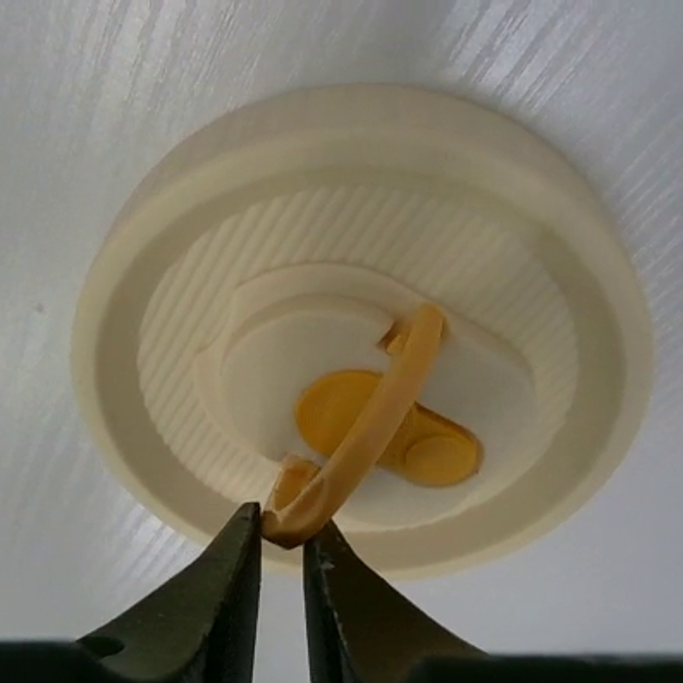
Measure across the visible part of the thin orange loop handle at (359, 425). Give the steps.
Physical span: about 5.3 cm
Endpoints: (267, 539), (445, 320)
Span in pixels = sqrt((445 - 267)^2 + (539 - 320)^2) = 282 px
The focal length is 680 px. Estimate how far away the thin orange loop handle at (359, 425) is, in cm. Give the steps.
Distance = focal length * physical span / span in pixels = 680 * 5.3 / 282 = 12.8 cm
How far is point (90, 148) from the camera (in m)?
0.123
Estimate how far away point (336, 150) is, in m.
0.104
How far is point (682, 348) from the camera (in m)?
0.141
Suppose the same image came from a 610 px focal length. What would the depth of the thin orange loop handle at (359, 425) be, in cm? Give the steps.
Distance = focal length * physical span / span in pixels = 610 * 5.3 / 282 = 11.5 cm
